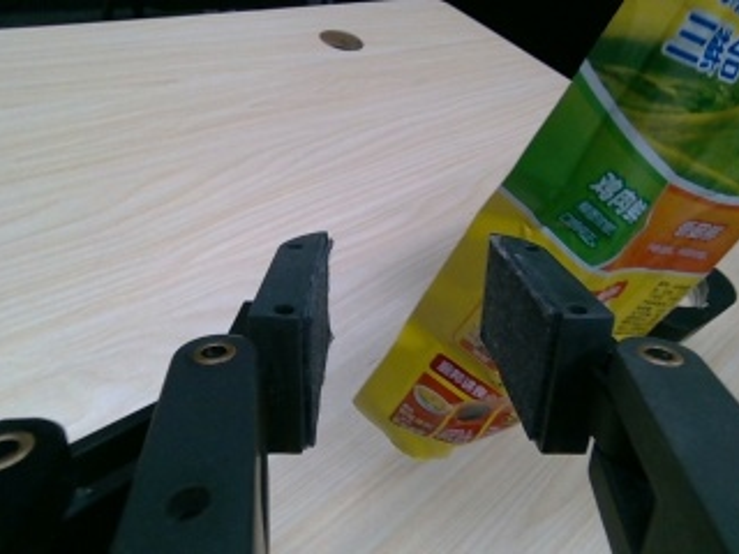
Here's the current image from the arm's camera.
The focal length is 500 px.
From this vantage point, how far off is the pouch at pixel [622, 197]? Measure in cm. -> 14.0 cm
From this vantage point, how far off is the surface at [393, 75]? Measure in cm. -> 52.8 cm
From this vantage point, how far off is the surface at [689, 148]? Measure in cm. -> 13.4 cm
From this vantage point, how far off is the surface at [236, 72]? Measure in cm. -> 46.0 cm
From this vantage point, how far off is the surface at [93, 352]? Measure in cm. -> 25.0 cm
From this vantage point, how far off is the surface at [650, 296]? Measure in cm. -> 16.3 cm
Depth reading at the surface at [317, 363]? Measure in cm. -> 8.5 cm
